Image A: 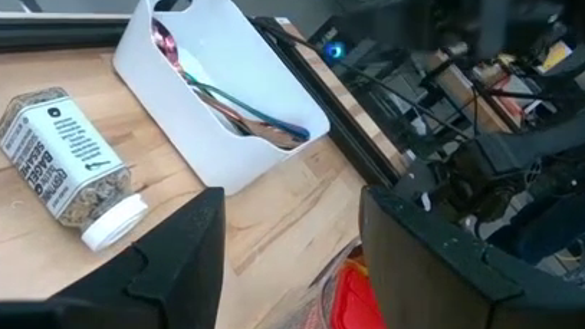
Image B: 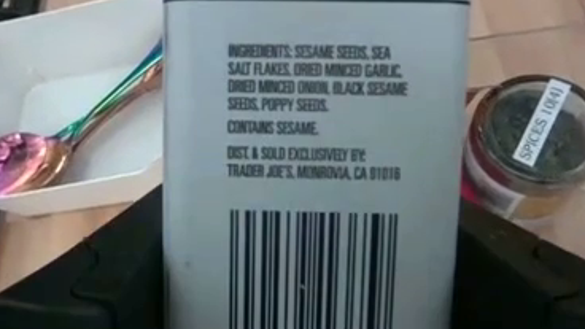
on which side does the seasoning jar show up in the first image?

Left

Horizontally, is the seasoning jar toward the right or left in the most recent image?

Right

